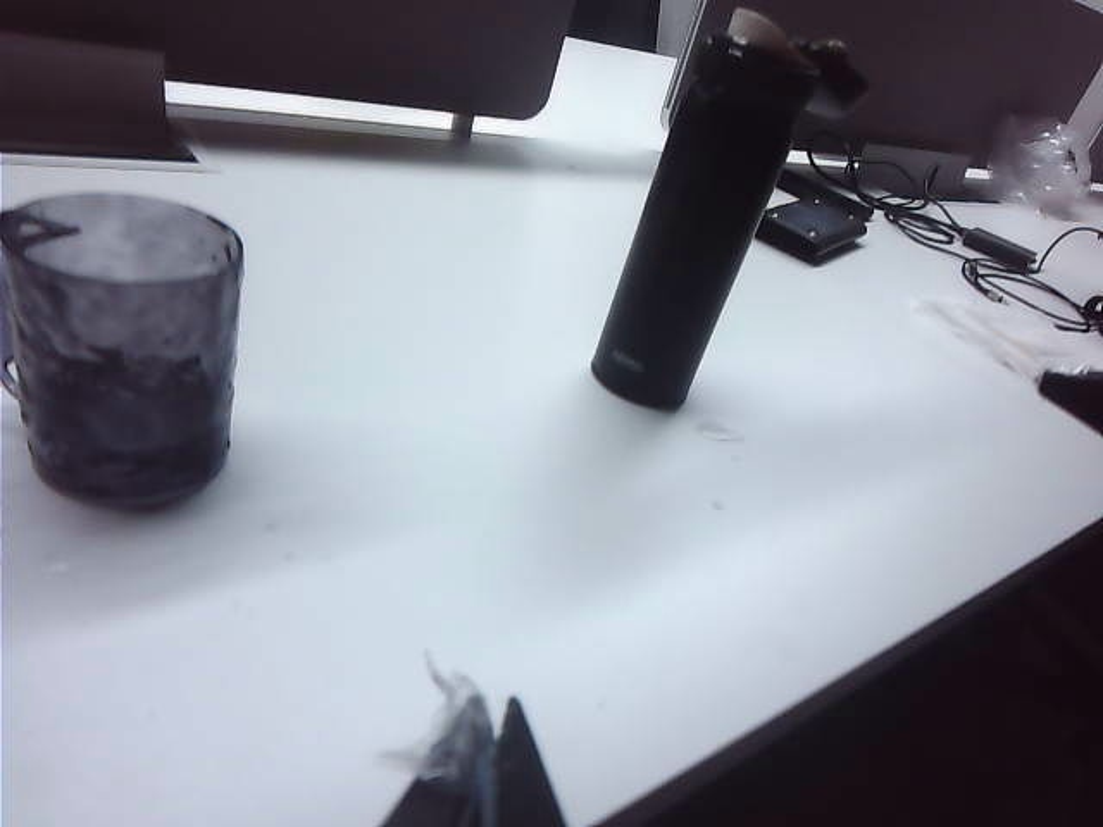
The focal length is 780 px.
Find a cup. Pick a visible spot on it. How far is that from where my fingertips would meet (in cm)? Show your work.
Where the fingertips would meet: pixel (489, 729), depth ≈ 9.5 cm
Cup: pixel (121, 345), depth ≈ 26.3 cm
Forward = object depth - fingertip depth = 26.3 - 9.5 = 16.8 cm
Right of the fingertips ≈ -14.0 cm
Down from the fingertips ≈ -6.1 cm
Distance = sqrt(forward^2 + right^2 + down^2) = sqrt(16.8^2 + (-14.0)^2 + (-6.1)^2) = 22.7 cm
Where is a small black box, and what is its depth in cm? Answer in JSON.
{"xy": [810, 226], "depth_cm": 84.9}
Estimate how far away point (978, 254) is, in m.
1.072
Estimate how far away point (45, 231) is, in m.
0.288
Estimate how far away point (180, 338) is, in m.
0.273
